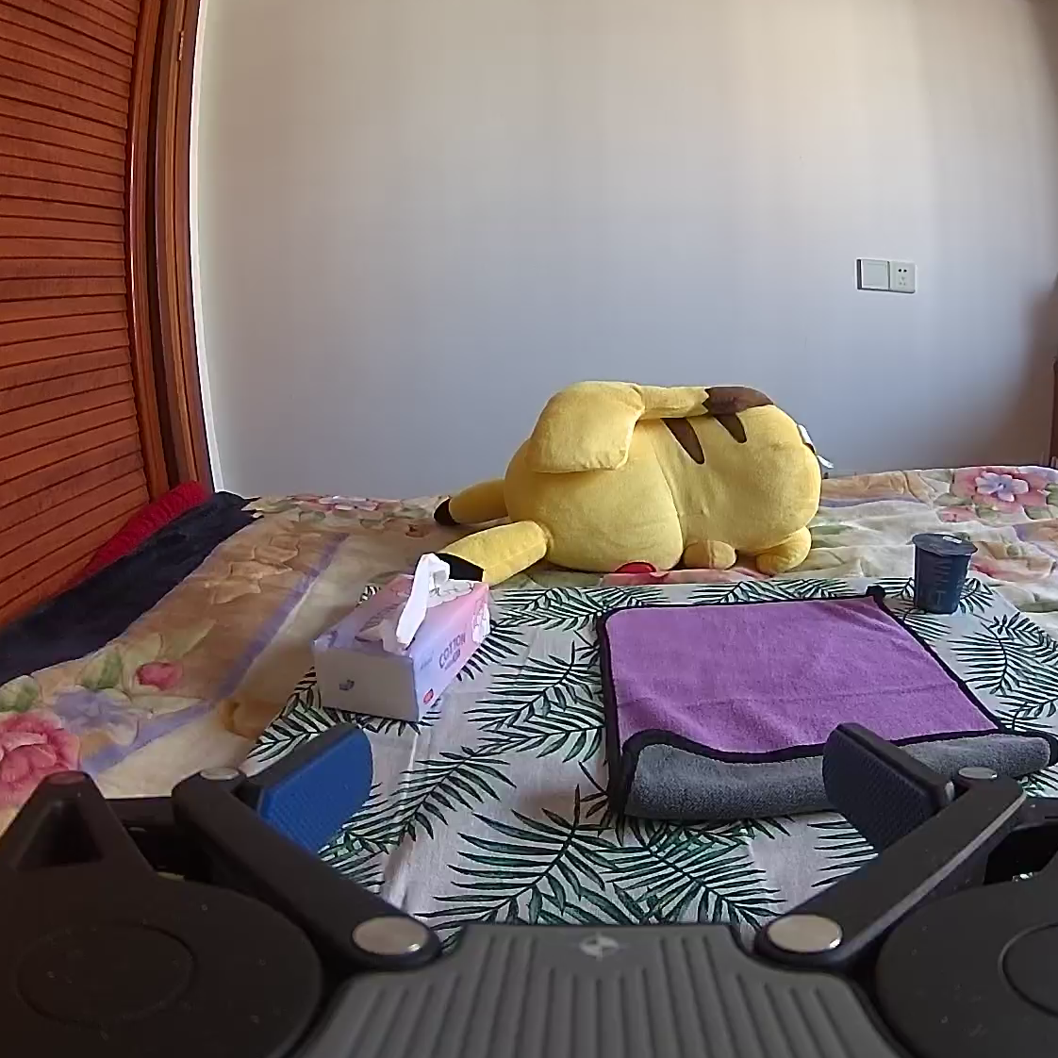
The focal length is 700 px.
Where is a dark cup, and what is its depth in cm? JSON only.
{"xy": [944, 554], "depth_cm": 62.0}
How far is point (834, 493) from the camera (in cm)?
106.9
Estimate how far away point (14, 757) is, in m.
0.342
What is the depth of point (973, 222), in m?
1.589
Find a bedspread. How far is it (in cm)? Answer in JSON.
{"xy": [184, 695], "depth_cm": 51.4}
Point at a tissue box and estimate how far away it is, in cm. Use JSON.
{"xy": [362, 678], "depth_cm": 48.1}
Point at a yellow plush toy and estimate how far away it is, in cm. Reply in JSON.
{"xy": [624, 473], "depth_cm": 78.9}
